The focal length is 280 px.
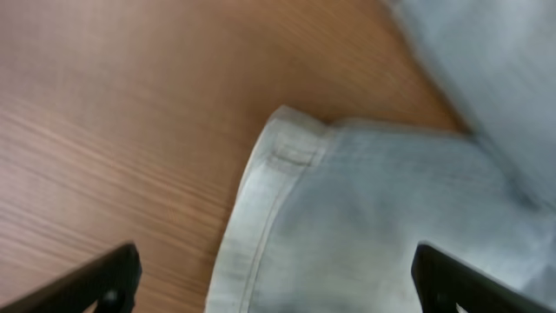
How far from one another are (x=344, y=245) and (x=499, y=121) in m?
0.183

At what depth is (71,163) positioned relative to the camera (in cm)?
18.0

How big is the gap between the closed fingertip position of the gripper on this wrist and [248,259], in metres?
0.146

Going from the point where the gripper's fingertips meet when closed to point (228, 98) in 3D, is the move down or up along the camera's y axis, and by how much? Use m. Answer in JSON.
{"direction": "up", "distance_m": 0.074}

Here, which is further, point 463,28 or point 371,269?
point 371,269

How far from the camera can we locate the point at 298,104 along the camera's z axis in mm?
206

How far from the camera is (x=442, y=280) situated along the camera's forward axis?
0.078 meters

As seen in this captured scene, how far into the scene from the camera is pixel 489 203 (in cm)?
28.2

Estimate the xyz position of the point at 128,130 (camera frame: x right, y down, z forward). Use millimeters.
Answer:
(-98, -17, 183)

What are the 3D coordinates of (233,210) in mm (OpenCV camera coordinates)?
(-34, 41, 216)

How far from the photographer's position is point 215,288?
230 millimetres

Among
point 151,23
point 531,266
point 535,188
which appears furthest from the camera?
point 531,266

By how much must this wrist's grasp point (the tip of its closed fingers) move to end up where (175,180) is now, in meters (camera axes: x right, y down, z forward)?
(-0.072, -0.017, 0.104)

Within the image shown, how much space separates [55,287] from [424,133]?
0.254 metres

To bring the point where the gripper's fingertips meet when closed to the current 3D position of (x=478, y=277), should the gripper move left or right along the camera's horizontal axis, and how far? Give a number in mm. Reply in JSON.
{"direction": "right", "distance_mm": 50}

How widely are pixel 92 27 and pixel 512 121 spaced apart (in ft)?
1.133

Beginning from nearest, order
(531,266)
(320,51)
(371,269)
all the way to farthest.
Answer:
(320,51) < (371,269) < (531,266)

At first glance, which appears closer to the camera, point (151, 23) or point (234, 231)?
point (151, 23)

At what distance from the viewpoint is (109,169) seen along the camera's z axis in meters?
0.186

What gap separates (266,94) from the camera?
0.651ft

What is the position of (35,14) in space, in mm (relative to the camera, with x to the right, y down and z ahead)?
(-135, -79, 155)

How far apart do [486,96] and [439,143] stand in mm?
59

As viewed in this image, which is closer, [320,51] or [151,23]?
[151,23]

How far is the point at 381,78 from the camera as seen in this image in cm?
21.7

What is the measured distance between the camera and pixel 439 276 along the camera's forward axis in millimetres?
80

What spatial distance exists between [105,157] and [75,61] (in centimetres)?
6.1

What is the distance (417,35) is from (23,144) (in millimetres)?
280
